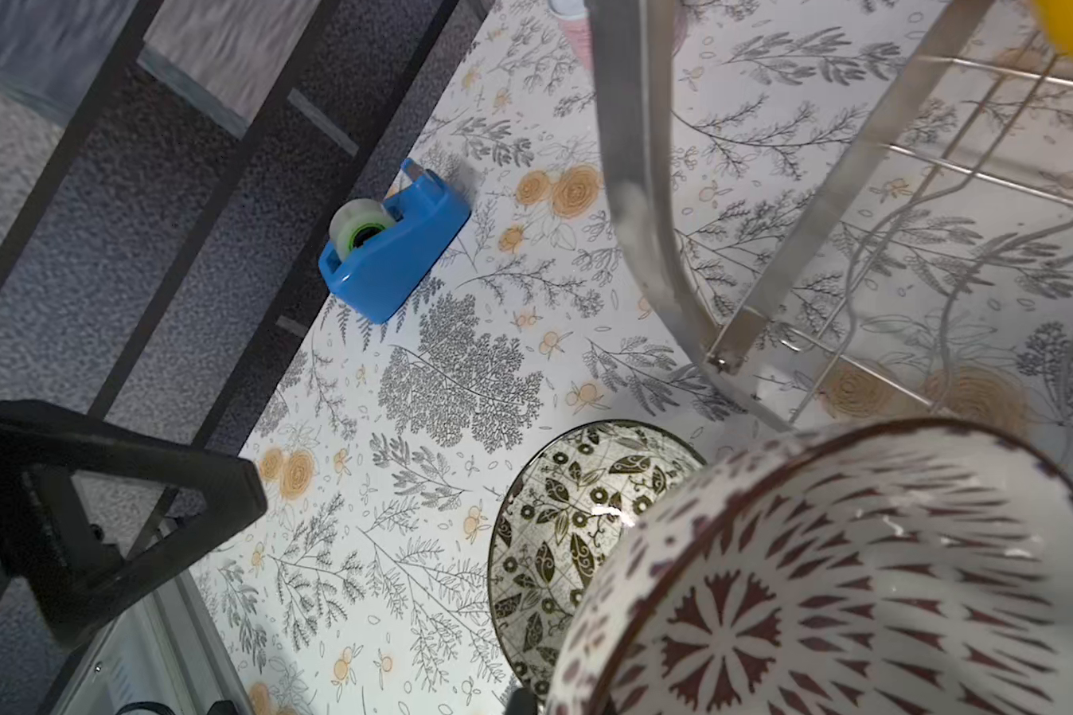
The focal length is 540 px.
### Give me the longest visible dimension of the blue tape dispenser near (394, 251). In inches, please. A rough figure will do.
About 5 inches, I think.

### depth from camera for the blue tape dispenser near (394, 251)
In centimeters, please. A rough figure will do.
It's about 41 centimeters away.

